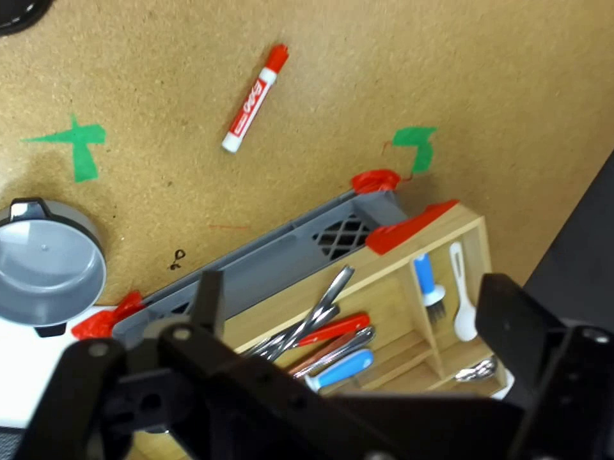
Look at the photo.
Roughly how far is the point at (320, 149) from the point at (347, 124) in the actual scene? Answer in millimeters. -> 43 mm
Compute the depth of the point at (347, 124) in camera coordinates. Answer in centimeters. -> 56.5 cm
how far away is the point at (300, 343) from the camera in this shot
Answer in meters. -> 0.501 m
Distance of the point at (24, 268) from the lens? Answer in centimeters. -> 48.2 cm
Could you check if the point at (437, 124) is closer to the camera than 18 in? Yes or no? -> no
